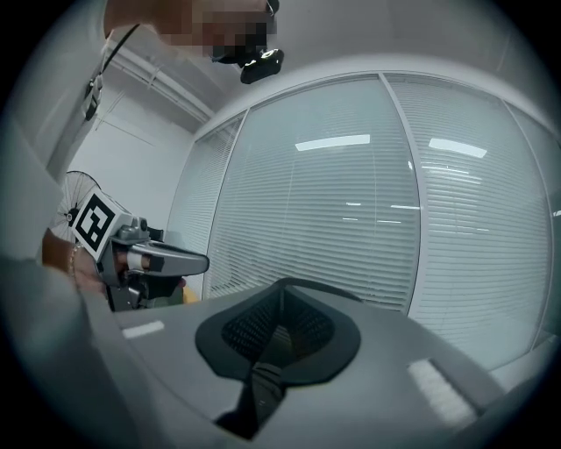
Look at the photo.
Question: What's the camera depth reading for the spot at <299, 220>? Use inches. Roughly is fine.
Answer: 23 in

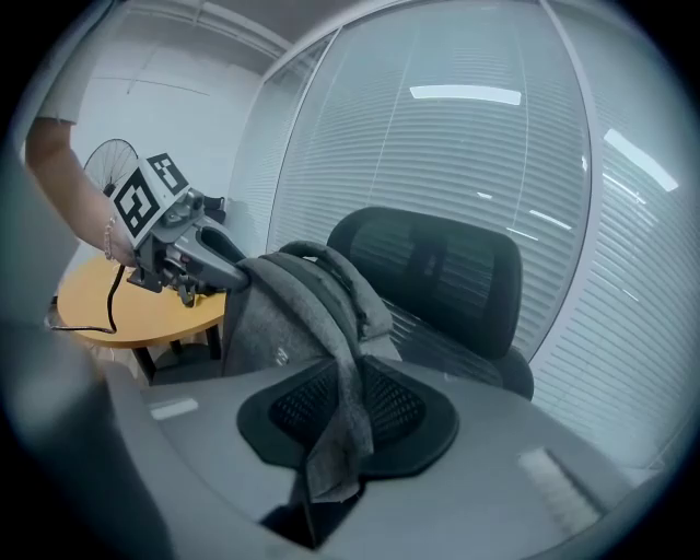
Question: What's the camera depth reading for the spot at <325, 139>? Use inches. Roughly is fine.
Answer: 21 in

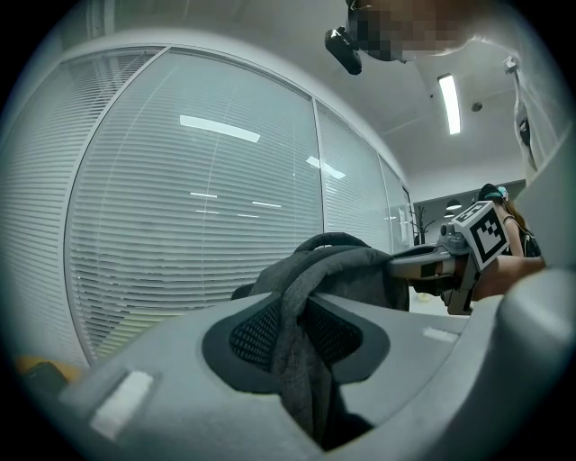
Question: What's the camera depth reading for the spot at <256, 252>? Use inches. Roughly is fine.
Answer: 20 in

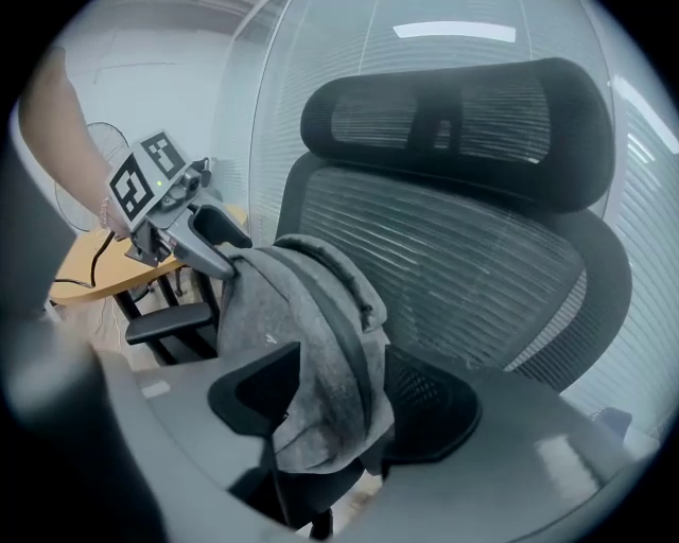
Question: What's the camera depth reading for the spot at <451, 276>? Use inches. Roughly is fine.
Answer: 7 in

